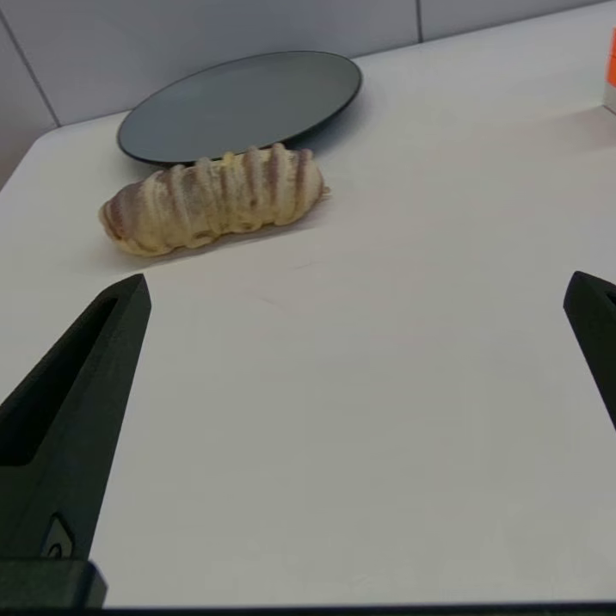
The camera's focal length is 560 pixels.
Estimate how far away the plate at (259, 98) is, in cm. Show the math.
Actual size ~ 21.9 cm
Edges: (118, 136), (360, 76)
Size in the image = sqrt((360 - 118)**2 + (136 - 76)**2) = 249 px
Depth = focal length * actual size / size in the image = 560 * 21.9 / 249 = 49.3 cm
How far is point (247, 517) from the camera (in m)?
0.225
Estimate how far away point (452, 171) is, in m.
0.387
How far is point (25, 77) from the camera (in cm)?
57.1
